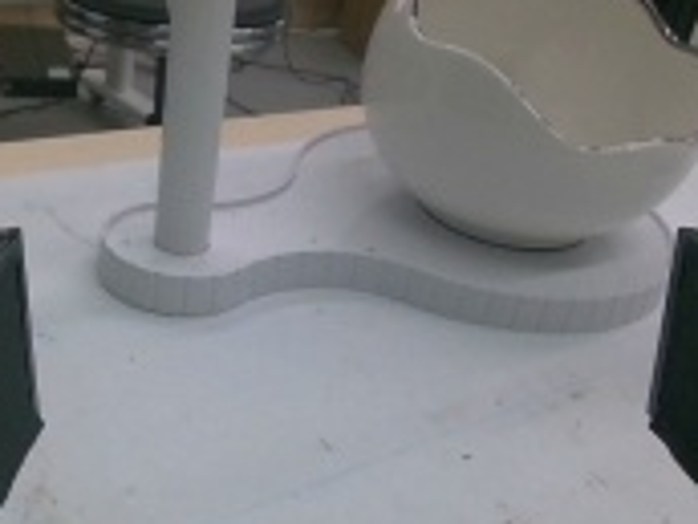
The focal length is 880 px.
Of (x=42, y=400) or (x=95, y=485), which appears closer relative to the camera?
(x=95, y=485)

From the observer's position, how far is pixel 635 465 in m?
0.278

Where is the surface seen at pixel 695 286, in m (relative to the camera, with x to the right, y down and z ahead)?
(0.039, 0.003, 0.103)

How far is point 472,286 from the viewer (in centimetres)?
33.0

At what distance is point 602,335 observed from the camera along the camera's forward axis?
0.344m

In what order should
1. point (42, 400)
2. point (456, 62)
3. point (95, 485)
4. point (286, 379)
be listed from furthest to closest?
point (456, 62) > point (286, 379) > point (42, 400) > point (95, 485)

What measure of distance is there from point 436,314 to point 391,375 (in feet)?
0.150

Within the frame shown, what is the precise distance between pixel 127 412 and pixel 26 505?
0.149ft

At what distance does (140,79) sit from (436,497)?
6.314 ft

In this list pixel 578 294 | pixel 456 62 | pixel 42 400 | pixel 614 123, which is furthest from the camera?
pixel 614 123

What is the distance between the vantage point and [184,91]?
0.287 meters

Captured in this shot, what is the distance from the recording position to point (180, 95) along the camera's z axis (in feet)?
0.943

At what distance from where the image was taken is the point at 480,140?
0.317 meters

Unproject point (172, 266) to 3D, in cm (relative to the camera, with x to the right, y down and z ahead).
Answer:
(-6.2, 0.1, 30.3)

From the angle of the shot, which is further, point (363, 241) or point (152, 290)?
point (363, 241)

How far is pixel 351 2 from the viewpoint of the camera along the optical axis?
9.781 ft

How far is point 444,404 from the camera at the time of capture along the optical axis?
286 millimetres

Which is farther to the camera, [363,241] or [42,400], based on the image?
[363,241]

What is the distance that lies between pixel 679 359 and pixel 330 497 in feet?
0.493

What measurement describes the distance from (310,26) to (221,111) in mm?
2894

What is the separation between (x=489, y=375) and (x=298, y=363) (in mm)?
66

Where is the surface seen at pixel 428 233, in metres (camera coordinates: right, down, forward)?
(0.031, -0.011, 0.359)

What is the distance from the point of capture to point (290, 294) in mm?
327
